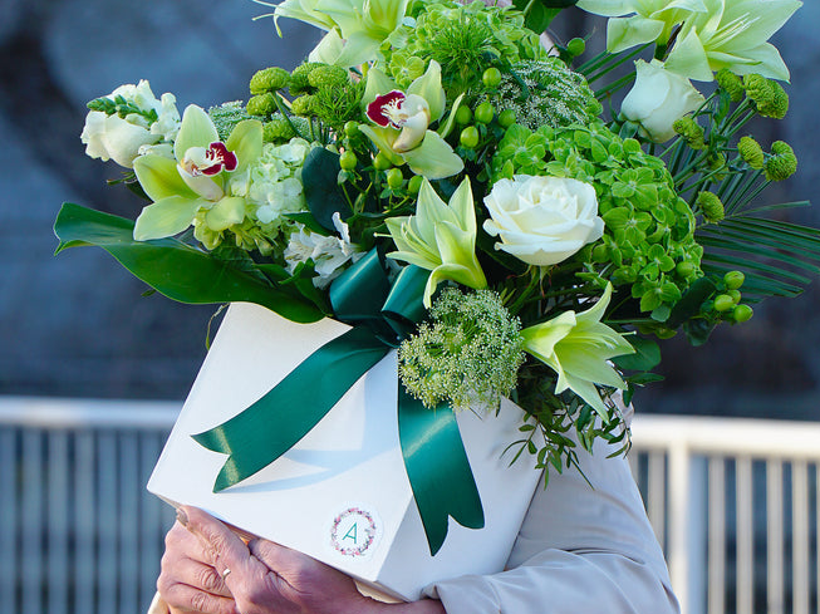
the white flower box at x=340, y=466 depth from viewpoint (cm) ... 110.2
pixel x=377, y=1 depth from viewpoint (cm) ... 114.1
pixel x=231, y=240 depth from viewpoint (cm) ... 112.4
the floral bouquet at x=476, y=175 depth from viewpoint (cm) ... 111.8
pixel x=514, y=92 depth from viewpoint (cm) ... 110.5
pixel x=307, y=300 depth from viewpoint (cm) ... 113.3
